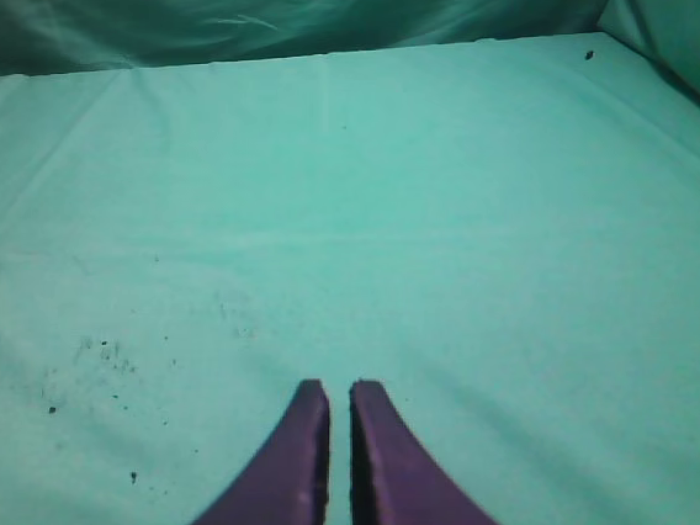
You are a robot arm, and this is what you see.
In terms of distance from the camera, does the spot at column 679, row 163 exceed the spot at column 226, row 32? Return a boolean.
Answer: False
Based on this photo, what's the distance between the spot at column 414, row 221 and the spot at column 661, row 259? I need it in millimetres. No need to be exact. Digits only.
Answer: 149
Give me the range from the camera to the spot at column 217, row 12. I need it in millimetres. No need to be exact. Digits only.
Answer: 676
Which of these two is further from the camera: the spot at column 376, row 22, the spot at column 661, row 259?
Answer: spot at column 376, row 22
